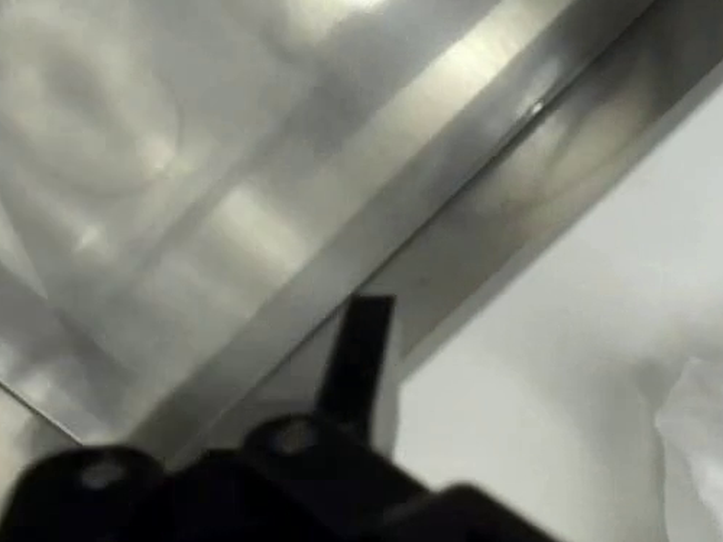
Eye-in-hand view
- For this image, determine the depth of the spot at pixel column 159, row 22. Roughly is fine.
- Approximately 51 cm.
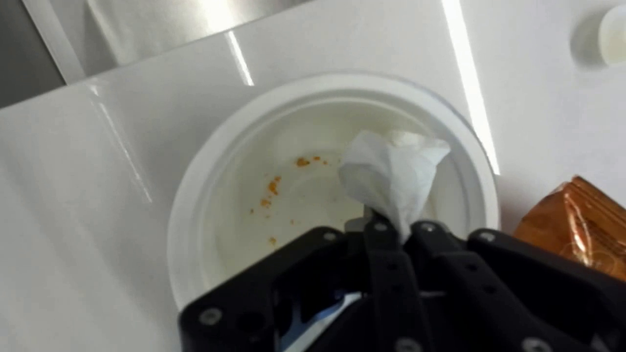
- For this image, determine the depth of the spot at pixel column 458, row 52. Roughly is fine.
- Approximately 22 cm.
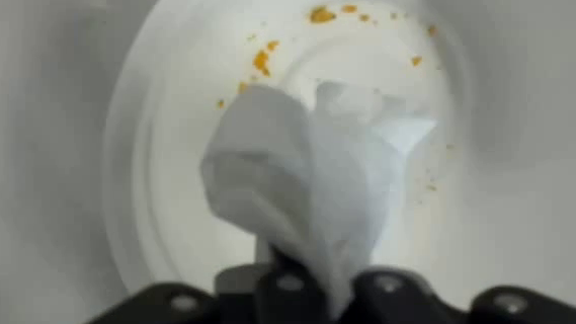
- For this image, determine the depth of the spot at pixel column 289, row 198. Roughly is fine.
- Approximately 14 cm.
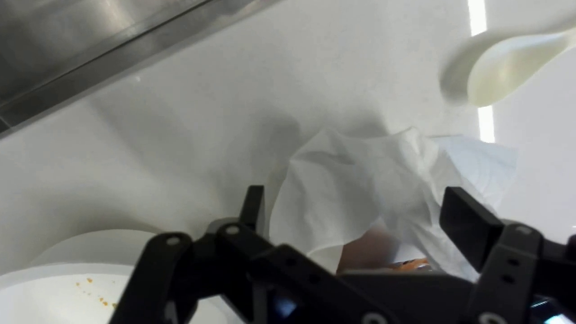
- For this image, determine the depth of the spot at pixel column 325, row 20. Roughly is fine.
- Approximately 16 cm.
